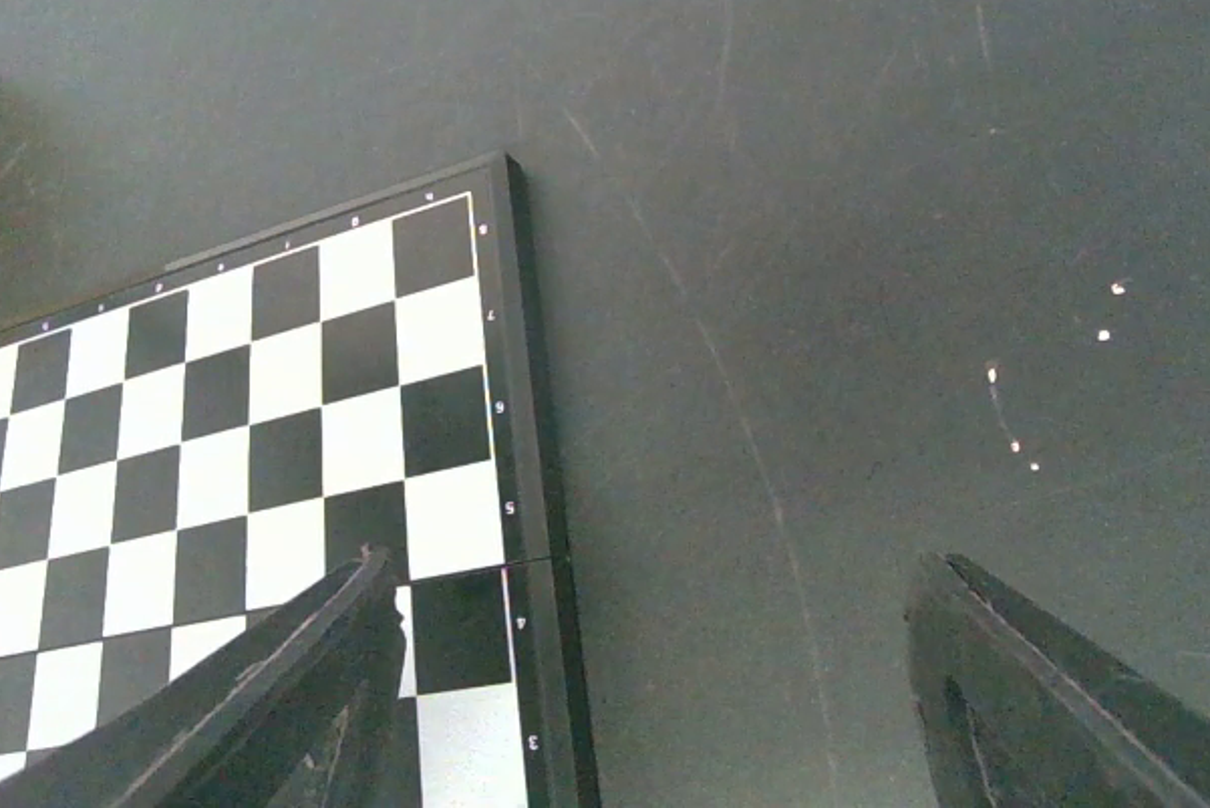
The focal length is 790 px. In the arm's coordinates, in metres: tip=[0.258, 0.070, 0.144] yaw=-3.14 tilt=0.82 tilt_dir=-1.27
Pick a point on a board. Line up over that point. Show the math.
Board: pixel (313, 393)
Going straight down, the gripper lands at: (798, 597)
Gap right in the picture ≈ -0.161 m
Gap up in the picture ≈ 0.066 m
Picture right, in the arm's axes = (cos(yaw), sin(yaw)) = (cos(-3.14), sin(-3.14)) = (-1.000, -0.002)
Picture up, in the arm's axes = (-sin(yaw), cos(yaw)) = (0.002, -1.000)
Move = gap right · picture right + gap up · picture up = -0.161 · (-1.000, -0.002) + 0.066 · (0.002, -1.000) = (0.161, -0.066) m
Goal = tip + move = (0.258, 0.070) + (0.161, -0.066) = (0.419, 0.004) m
Distance to move = √(0.161² + (-0.066)²) = 0.174 m
Lined up before the move (within 0.02 m)? 0.174 ≥ 0.02, so no
